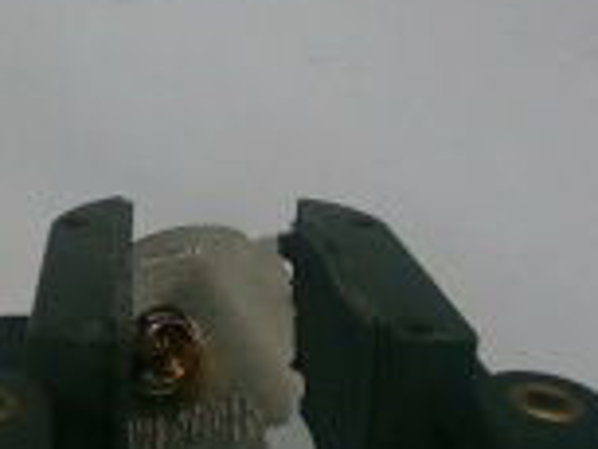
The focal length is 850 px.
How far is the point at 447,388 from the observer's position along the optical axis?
0.253 feet

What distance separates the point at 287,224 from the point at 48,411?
0.303ft

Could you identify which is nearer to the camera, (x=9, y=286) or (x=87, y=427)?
(x=87, y=427)

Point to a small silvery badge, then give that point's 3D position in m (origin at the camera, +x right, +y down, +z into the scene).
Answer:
(209, 411), at (-0.009, 0.019, 0.088)

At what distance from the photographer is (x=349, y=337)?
8.2 centimetres

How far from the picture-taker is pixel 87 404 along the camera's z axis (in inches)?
2.84

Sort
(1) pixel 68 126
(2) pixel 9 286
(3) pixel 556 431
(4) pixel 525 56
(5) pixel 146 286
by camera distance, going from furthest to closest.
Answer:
(4) pixel 525 56 > (1) pixel 68 126 > (2) pixel 9 286 > (5) pixel 146 286 > (3) pixel 556 431

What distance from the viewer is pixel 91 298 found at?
78 mm

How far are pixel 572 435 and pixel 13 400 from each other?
0.044 metres

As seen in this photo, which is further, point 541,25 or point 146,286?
point 541,25

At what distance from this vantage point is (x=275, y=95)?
17.3 cm

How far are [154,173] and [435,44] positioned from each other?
6.6 centimetres

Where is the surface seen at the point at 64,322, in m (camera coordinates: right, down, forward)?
(-0.021, 0.009, 0.073)

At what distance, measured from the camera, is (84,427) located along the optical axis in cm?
7.2

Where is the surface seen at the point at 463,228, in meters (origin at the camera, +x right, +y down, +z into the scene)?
(0.028, 0.001, 0.158)

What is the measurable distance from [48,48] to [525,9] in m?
0.102

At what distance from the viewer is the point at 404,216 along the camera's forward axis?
158 millimetres

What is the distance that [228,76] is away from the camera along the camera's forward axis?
0.575ft
